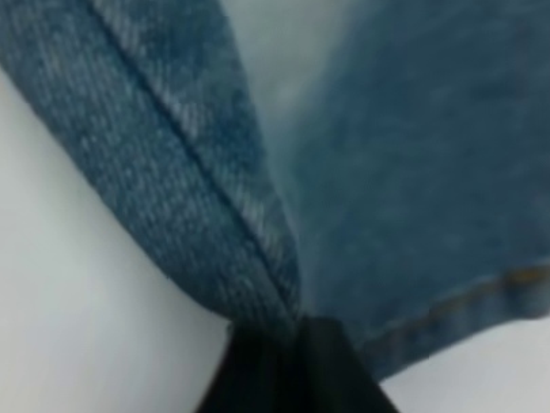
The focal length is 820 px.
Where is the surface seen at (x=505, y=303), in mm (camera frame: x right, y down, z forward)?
(68, 29, 248)

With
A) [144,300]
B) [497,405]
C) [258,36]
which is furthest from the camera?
[497,405]

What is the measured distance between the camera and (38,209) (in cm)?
21.7

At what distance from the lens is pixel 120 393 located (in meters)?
0.246

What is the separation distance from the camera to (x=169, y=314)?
0.780 ft

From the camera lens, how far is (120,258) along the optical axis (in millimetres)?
228

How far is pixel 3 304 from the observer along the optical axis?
227 millimetres

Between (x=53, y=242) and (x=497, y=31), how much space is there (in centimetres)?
13.1

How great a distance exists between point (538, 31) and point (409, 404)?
0.400 feet

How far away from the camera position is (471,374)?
0.270m

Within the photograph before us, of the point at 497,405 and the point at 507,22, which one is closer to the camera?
the point at 507,22

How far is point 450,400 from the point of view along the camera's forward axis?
10.72 inches

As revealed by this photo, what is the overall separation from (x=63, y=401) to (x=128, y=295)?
3.9cm

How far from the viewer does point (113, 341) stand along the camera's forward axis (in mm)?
238

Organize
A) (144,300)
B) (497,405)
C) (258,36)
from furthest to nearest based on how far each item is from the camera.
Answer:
(497,405)
(144,300)
(258,36)

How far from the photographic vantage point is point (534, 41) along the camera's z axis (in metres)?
0.223

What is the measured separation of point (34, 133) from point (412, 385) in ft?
0.462

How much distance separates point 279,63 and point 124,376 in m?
0.103

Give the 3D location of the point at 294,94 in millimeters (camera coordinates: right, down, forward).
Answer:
(5, -29, 216)

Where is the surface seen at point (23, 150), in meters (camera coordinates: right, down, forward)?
(-0.064, -0.014, 0.209)

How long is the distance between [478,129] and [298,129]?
0.165 feet

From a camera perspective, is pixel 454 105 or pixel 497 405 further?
pixel 497 405
